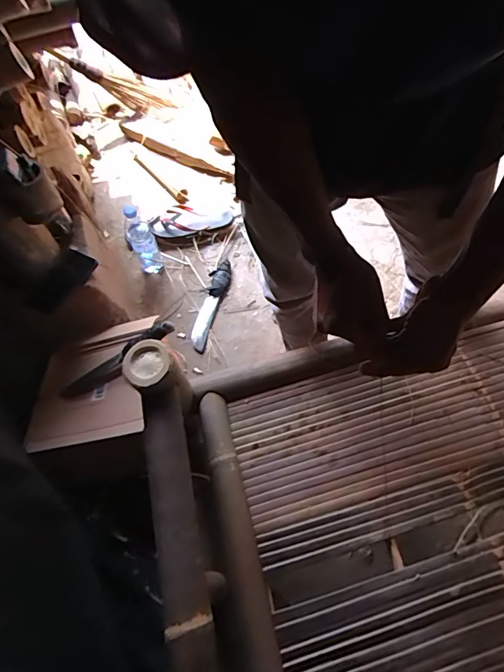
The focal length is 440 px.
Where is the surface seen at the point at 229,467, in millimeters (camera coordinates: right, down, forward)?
(-34, 211, 740)

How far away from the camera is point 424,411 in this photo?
2.457 ft

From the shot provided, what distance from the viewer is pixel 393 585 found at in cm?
64.7

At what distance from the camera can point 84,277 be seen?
106.5 cm

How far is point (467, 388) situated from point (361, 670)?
444 mm

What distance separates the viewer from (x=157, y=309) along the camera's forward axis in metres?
1.271

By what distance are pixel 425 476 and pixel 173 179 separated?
122.8 cm

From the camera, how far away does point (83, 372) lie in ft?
3.374

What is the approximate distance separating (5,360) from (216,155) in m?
0.942

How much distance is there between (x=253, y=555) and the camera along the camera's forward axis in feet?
2.267

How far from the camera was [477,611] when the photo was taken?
2.036 feet

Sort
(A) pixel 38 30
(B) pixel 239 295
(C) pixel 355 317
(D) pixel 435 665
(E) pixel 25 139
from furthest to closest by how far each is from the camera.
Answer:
(B) pixel 239 295, (E) pixel 25 139, (A) pixel 38 30, (D) pixel 435 665, (C) pixel 355 317

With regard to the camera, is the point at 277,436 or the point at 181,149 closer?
the point at 277,436

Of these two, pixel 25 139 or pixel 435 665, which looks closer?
pixel 435 665

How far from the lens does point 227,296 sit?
4.194 feet

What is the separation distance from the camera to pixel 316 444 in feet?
2.466

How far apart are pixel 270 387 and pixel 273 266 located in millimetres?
224

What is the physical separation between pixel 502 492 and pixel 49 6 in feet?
4.272

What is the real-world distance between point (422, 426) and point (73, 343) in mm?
806

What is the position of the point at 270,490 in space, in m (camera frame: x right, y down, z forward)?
(0.033, 0.245, 0.731)

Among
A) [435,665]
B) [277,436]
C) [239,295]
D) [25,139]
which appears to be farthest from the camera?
[239,295]

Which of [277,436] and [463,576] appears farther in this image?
[277,436]

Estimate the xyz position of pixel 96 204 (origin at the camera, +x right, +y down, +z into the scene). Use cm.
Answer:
(-51.5, -44.4, 148.4)
